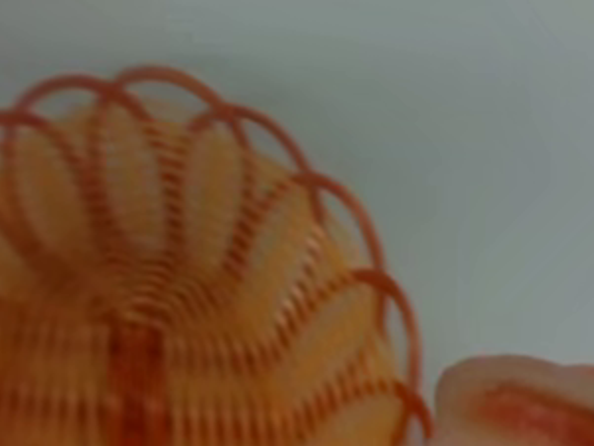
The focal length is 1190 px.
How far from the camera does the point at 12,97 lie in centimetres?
36.1

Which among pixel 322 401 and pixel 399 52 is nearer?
pixel 322 401

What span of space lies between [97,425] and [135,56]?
126 millimetres

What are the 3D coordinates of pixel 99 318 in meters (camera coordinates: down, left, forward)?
(0.026, 0.054, 0.325)

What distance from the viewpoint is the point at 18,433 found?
11.91 inches

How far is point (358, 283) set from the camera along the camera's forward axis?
342mm

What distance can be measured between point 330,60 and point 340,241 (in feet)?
0.227

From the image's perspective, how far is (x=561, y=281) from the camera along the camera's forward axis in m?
0.360

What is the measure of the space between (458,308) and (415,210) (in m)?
0.035

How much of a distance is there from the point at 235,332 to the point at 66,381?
49mm

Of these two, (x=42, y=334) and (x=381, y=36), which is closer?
(x=42, y=334)

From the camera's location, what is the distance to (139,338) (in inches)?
12.73

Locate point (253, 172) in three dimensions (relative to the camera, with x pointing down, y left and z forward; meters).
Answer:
(-0.015, 0.013, 0.358)

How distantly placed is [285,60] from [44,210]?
9.5 centimetres

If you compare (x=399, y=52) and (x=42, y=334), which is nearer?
(x=42, y=334)

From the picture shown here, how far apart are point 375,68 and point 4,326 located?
14.8 cm

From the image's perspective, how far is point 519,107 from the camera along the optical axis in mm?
392

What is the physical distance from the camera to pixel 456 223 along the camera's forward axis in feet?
1.197

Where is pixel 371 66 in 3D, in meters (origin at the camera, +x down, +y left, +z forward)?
(-0.051, -0.024, 0.391)

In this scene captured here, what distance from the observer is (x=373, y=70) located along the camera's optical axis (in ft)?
1.280

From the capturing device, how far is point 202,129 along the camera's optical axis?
0.365 metres
